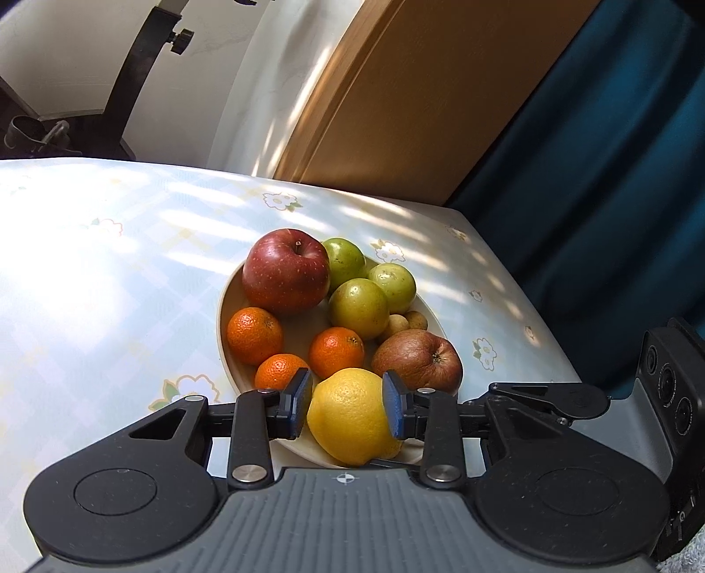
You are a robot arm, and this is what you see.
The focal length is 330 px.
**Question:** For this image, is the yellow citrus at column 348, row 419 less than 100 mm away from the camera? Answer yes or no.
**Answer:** No

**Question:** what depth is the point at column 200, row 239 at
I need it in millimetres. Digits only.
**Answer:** 262

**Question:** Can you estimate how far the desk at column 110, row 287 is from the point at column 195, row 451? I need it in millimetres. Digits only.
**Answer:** 182

